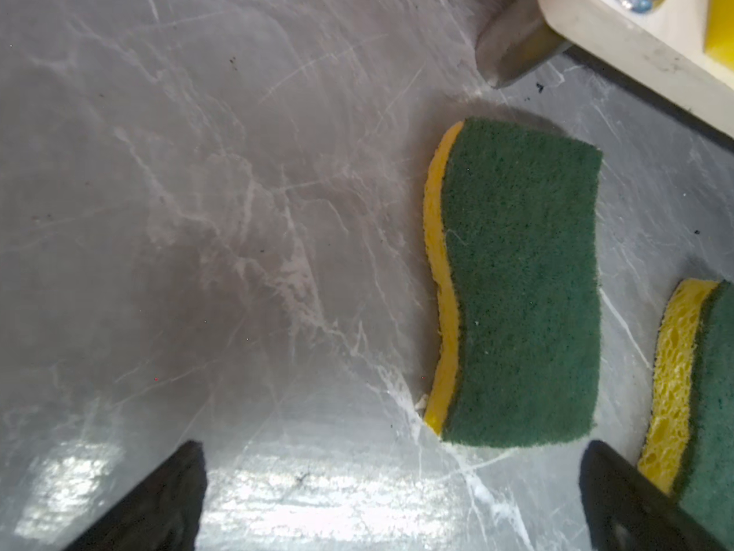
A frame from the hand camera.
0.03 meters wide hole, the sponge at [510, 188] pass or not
Nope
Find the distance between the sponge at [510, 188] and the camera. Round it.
About 0.15 meters
